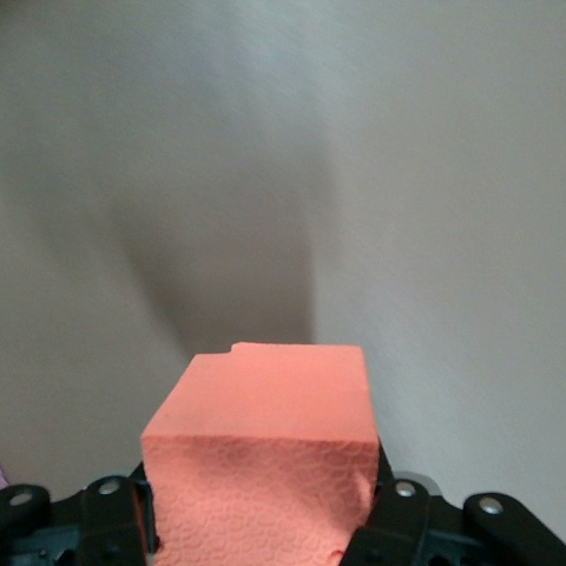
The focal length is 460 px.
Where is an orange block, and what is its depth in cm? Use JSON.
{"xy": [260, 447], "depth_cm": 11.3}
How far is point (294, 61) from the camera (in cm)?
19.5
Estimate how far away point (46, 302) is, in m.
0.22
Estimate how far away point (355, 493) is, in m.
0.12
